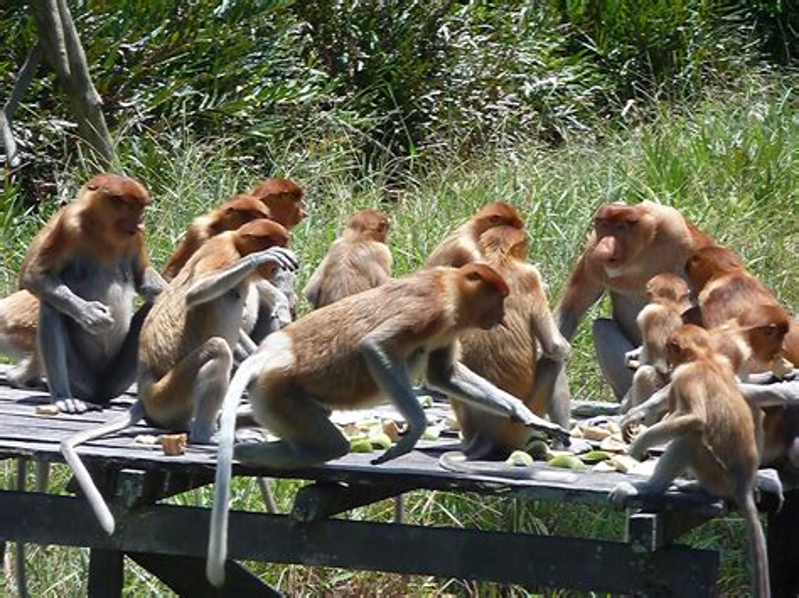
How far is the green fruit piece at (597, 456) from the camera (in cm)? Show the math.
Edges: (581, 460), (608, 452)
Physical size ≈ 8.9 cm
Apparent size = √((608 - 581)² + (460 - 452)²) = 28 px
Focal length ≈ 3260 px
Depth = focal length · physical size / apparent size = 3260 · 8.9 / 28 = 1036.2 cm
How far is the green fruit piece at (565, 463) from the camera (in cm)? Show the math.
Edges: (548, 460), (587, 468)
Physical size ≈ 12.7 cm
Apparent size = √((587 - 548)² + (468 - 460)²) = 40 px
Depth = focal length · physical size / apparent size = 3260 · 12.7 / 40 = 1035.0 cm
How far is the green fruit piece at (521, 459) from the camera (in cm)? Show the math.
Edges: (505, 461), (534, 461)
Physical size ≈ 9.1 cm
Apparent size = 534 - 505 = 29 px
Depth = focal length · physical size / apparent size = 3260 · 9.1 / 29 = 1023.0 cm
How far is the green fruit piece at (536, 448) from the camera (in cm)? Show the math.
Edges: (524, 449), (548, 449)
Physical size ≈ 8.0 cm
Apparent size = 548 - 524 = 24 px
Depth = focal length · physical size / apparent size = 3260 · 8.0 / 24 = 1086.7 cm
